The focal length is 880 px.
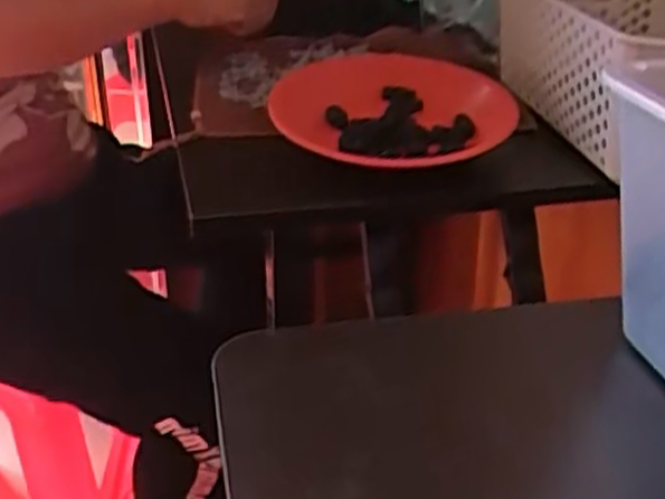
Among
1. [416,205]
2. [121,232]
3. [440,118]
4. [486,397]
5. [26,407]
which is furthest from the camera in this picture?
[26,407]

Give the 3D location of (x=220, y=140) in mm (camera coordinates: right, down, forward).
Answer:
(-96, -94, 759)

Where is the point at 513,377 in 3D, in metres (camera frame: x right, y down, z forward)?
(0.094, 0.067, 0.454)

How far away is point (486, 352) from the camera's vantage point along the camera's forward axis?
465 mm

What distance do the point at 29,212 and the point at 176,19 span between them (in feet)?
0.811

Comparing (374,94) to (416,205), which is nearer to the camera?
(416,205)

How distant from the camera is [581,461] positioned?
1.331 feet

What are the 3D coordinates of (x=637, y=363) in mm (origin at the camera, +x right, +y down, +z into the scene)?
(163, 60, 462)

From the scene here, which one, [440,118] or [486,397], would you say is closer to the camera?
[486,397]

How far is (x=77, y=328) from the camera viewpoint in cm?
96.0

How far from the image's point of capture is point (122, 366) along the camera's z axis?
96.3cm

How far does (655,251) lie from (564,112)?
311 millimetres

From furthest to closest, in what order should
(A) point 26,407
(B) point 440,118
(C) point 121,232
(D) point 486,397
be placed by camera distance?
(A) point 26,407 → (C) point 121,232 → (B) point 440,118 → (D) point 486,397

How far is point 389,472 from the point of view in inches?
15.08

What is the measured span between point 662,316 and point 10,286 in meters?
0.711

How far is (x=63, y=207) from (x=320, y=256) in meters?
0.346

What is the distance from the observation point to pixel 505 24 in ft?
2.803

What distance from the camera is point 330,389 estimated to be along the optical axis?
42.4cm

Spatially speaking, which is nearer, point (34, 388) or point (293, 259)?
point (293, 259)

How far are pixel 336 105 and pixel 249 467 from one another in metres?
0.434

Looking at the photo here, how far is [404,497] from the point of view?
37.7 centimetres

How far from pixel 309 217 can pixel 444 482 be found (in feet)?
0.949

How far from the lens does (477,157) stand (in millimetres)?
661
